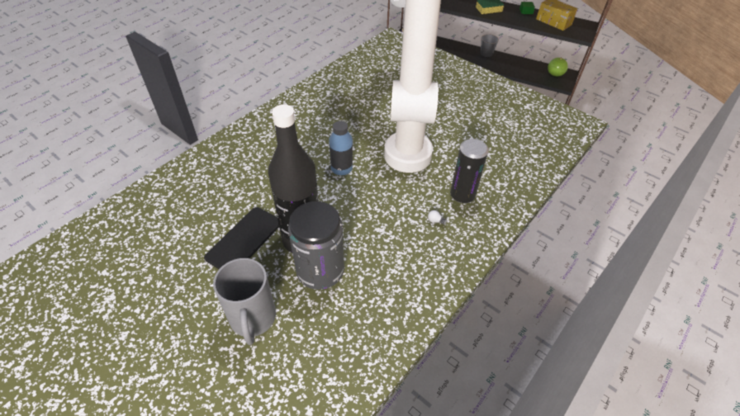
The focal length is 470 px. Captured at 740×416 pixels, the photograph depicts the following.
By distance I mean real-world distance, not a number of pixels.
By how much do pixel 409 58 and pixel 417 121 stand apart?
0.418 ft

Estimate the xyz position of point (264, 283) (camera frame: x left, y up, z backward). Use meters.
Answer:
(0.157, -0.113, -0.702)

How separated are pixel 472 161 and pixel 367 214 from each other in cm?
23.0

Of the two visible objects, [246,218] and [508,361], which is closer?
[246,218]

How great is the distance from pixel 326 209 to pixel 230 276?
7.28 inches

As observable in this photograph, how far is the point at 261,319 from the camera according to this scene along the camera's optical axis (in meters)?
0.738

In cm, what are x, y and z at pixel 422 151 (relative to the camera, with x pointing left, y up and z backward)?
(-11.3, 12.2, -100.9)

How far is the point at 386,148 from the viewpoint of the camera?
40.05 inches

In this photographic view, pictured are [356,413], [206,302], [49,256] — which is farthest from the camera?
[49,256]

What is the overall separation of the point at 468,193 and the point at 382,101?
377 mm

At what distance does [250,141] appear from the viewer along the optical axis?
1072 mm

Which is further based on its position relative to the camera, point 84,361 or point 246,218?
point 246,218

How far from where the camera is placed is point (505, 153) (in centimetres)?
106.2

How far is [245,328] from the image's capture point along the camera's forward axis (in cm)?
68.2

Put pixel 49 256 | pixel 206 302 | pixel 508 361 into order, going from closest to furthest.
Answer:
pixel 206 302, pixel 49 256, pixel 508 361

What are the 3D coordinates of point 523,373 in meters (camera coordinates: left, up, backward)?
(-0.483, -0.522, -1.479)

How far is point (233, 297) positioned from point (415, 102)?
484 mm

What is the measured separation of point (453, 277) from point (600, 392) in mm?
414

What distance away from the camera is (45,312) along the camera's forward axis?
0.787 meters

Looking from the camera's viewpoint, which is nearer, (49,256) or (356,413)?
(356,413)

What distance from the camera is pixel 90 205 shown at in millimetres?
1892

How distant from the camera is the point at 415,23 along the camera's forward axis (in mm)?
823

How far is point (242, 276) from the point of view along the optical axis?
76.3 centimetres
